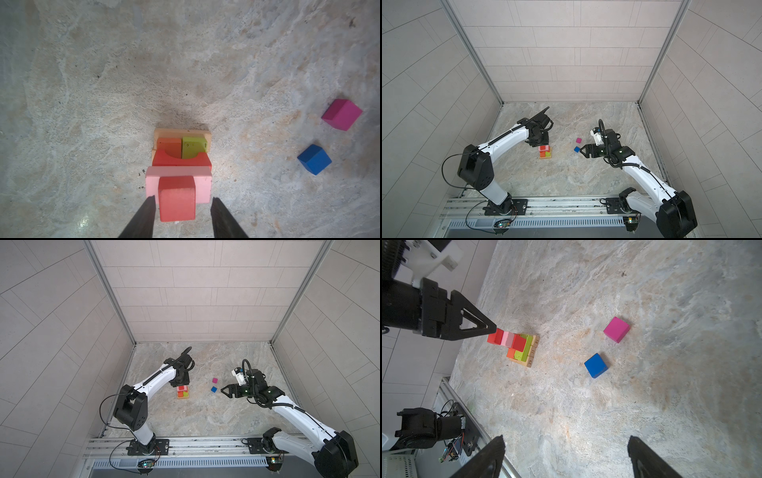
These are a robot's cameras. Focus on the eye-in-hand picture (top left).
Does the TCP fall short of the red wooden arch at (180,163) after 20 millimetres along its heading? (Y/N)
Y
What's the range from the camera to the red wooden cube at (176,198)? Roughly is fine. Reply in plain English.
Somewhere near 104 millimetres.
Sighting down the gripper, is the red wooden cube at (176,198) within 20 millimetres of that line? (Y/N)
Y
